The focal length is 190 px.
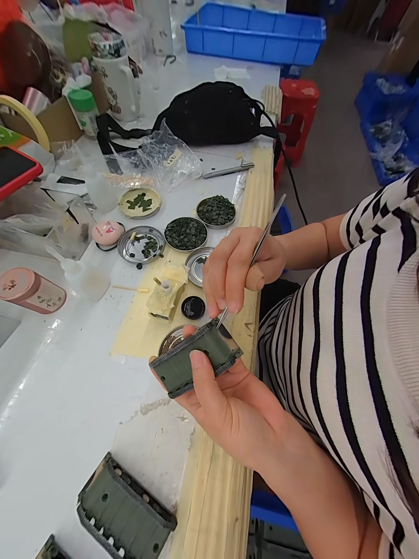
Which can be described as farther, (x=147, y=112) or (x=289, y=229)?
(x=289, y=229)

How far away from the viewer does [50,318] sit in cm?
27.3

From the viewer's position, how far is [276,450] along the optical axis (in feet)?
0.503

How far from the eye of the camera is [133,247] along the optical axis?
33.5cm

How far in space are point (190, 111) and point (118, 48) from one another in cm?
19.6

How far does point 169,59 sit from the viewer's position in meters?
0.752

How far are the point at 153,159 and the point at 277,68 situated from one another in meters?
0.862

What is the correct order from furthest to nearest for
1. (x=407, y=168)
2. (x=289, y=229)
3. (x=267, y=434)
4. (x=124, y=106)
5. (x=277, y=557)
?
(x=407, y=168), (x=289, y=229), (x=124, y=106), (x=277, y=557), (x=267, y=434)

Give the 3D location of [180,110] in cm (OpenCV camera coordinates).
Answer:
(-6.9, -39.5, 43.4)

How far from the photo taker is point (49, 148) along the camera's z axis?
393 millimetres

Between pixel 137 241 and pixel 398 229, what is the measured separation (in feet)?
1.187

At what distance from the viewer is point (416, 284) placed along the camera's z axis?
0.496ft

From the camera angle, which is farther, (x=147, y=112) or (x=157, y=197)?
(x=147, y=112)

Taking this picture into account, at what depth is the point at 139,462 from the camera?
212 millimetres

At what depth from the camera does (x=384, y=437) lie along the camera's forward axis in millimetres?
133

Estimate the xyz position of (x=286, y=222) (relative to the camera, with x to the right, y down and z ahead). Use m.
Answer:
(0.460, -0.340, 1.104)

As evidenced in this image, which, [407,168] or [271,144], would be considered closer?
[271,144]

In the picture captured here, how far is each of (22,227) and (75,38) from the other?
0.483 m

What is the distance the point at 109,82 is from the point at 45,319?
0.561m

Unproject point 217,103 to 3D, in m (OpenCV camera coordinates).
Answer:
(0.017, -0.402, 0.425)

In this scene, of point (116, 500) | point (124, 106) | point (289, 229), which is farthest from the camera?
point (289, 229)

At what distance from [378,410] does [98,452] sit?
0.928 feet

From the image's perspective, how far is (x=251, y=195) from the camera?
404 mm
